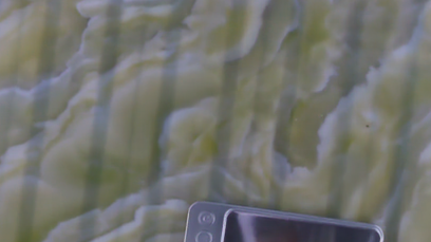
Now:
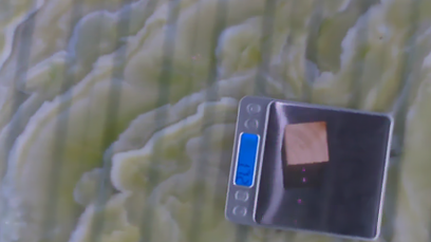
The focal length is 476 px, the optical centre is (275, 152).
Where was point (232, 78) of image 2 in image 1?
[181, 175]
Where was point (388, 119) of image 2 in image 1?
[376, 233]
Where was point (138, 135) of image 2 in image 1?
out of view
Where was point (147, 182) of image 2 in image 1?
out of view
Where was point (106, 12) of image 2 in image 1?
[17, 89]
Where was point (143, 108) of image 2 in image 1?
[64, 213]
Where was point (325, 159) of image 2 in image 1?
out of view
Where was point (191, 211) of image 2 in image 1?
out of view
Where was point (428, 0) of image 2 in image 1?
[426, 79]
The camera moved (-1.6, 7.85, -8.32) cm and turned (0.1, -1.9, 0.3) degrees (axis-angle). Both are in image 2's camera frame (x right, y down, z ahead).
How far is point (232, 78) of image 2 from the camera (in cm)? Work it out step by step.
Same point in image 1: (181, 175)
Lens distortion: small
Corrected for the turn = (181, 175) rotated by (-0.1, 1.9, -0.3) degrees = (197, 176)
Shift in y = 176 − 78 = 98 px
Pixels from centre = 176 − 152 = 24 px
Depth = (focal length × move down − pixels from centre × move ahead) / shift = (476 × 7.85 − 24 × (-8.32)) / 98 = (3736.6 − (-199.68)) / 98 = 3936.28 / 98 = 40.2 cm
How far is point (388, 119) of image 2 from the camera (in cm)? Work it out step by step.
Same point in image 1: (376, 233)
Lens distortion: small
Corrected for the turn = (376, 233) rotated by (-0.1, 1.9, -0.3) degrees = (393, 234)
Shift in y = 234 − 119 = 115 px
Pixels from centre = 234 − 152 = 82 px
Depth = (focal length × move down − pixels from centre × move ahead) / shift = (476 × 7.85 − 82 × (-8.32)) / 115 = (3736.6 − (-682.24)) / 115 = 4418.84 / 115 = 38.4 cm
